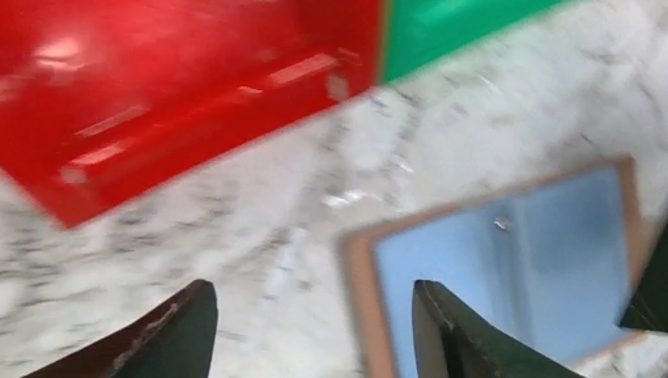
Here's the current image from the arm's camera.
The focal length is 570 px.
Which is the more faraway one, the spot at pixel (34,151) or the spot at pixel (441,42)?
The spot at pixel (441,42) sits farther back.
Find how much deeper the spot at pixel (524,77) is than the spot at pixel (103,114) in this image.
I'd say 5.2 cm.
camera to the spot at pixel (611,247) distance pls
Looks like 28.6 cm.
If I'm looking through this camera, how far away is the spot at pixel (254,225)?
Close to 23.6 cm.
